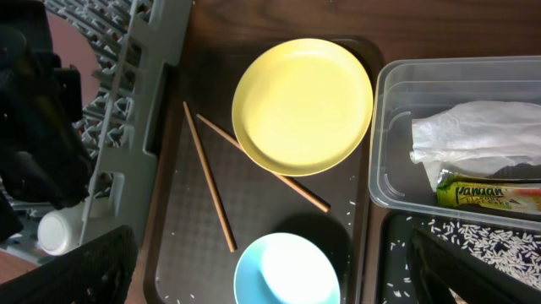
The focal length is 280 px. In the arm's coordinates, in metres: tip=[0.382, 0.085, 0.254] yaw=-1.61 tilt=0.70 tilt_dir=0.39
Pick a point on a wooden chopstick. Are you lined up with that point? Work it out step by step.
Wooden chopstick: at (218, 205)
Going straight down, the gripper lands at: (339, 219)
Error right in the image ≈ -0.164 m
Error up in the image ≈ 0.016 m
Image right, in the arm's axes = (cos(yaw), sin(yaw)) = (cos(-1.61), sin(-1.61)) = (-0.039, -0.999)
Image up, in the arm's axes = (-sin(yaw), cos(yaw)) = (0.999, -0.039)
Move = error right · image right + error up · image up = -0.164 · (-0.039, -0.999) + 0.016 · (0.999, -0.039) = (0.022, 0.163) m
Goal = tip + move = (0.382, 0.085) + (0.022, 0.163) = (0.404, 0.248) m
Length of the move = √(0.022² + 0.163²) = 0.164 m
Lined up (within 0.02 m)? 0.164 ≥ 0.02, so no
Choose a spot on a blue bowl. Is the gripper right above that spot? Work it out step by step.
Blue bowl: at (284, 273)
Going straight down, the gripper lands at: (339, 219)
Error right in the image ≈ -0.068 m
Error up in the image ≈ -0.067 m
Image right, in the arm's axes = (cos(yaw), sin(yaw)) = (cos(-1.61), sin(-1.61)) = (-0.039, -0.999)
Image up, in the arm's axes = (-sin(yaw), cos(yaw)) = (0.999, -0.039)
Move = error right · image right + error up · image up = -0.068 · (-0.039, -0.999) + (-0.067) · (0.999, -0.039) = (-0.064, 0.071) m
Goal = tip + move = (0.382, 0.085) + (-0.064, 0.071) = (0.318, 0.156) m
Length of the move = √((-0.064)² + 0.071²) = 0.096 m
Lined up (within 0.02 m)? 0.096 ≥ 0.02, so no
